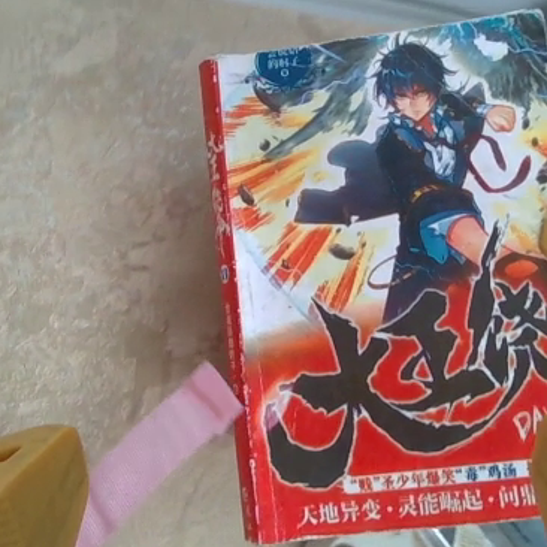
> Compared with the spot now at the image centre, does the comic book slip out of the picture later or earlier when the camera turns left?
earlier
> Suppose the left side of the image were blacked out. Would the comic book be hidden?
no
